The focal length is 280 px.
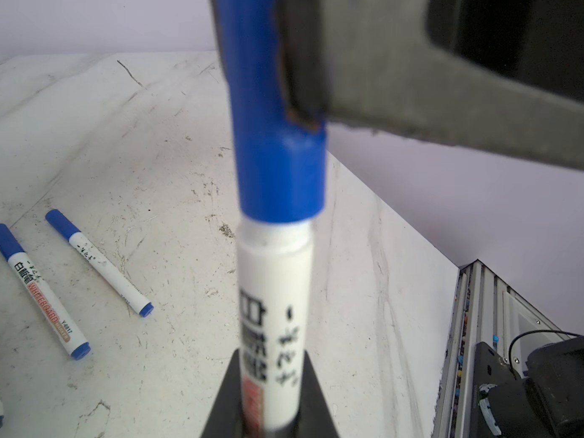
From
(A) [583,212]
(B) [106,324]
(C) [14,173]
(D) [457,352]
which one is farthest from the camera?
(A) [583,212]

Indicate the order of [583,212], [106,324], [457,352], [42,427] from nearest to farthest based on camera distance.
[42,427] < [106,324] < [457,352] < [583,212]

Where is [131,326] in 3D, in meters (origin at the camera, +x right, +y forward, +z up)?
(-0.149, 0.257, -0.092)

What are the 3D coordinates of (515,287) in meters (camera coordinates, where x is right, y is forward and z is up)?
(0.457, 0.632, -0.130)

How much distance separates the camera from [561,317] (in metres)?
0.618

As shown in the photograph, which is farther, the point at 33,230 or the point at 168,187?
the point at 168,187

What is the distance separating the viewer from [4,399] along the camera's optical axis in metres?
0.193

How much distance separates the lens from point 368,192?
1.978ft

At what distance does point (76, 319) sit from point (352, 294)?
32.3 cm

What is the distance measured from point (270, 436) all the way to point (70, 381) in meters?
0.238

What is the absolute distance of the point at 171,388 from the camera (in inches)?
9.71

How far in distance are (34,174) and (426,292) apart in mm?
567

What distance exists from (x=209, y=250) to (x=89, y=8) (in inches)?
15.83

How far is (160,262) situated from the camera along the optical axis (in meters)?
0.303

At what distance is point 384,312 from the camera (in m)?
0.423

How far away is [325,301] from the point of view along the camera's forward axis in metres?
0.383

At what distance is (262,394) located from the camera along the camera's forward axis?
59mm

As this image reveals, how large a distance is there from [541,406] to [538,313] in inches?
14.30

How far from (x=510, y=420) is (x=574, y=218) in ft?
1.202

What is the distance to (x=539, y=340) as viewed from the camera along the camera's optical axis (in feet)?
1.802

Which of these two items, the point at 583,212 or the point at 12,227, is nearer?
the point at 12,227

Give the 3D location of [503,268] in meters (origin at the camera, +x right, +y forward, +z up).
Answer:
(0.430, 0.625, -0.093)

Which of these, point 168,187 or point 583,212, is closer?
point 168,187
